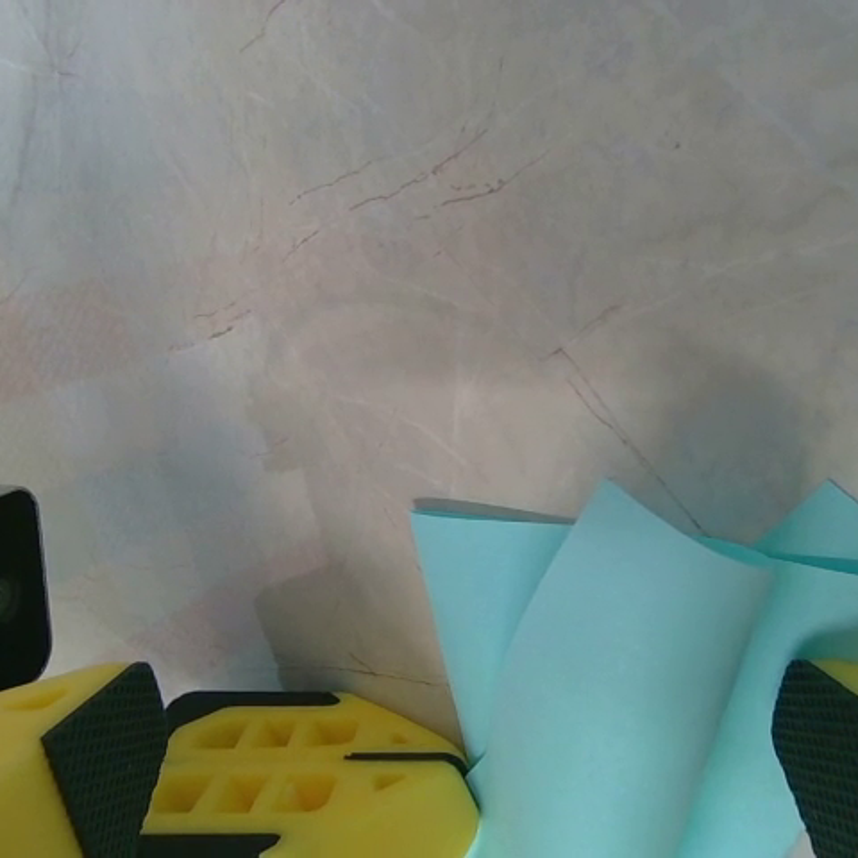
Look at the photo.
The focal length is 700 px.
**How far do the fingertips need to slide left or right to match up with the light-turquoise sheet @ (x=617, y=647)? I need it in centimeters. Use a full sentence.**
Lining my fingers up with the light-turquoise sheet @ (x=617, y=647) takes a sideways move of 2.2 cm to the right.

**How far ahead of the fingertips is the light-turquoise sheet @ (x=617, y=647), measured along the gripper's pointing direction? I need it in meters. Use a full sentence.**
In the gripper's forward direction, the gap from the tips to the light-turquoise sheet @ (x=617, y=647) measures 0.012 m.

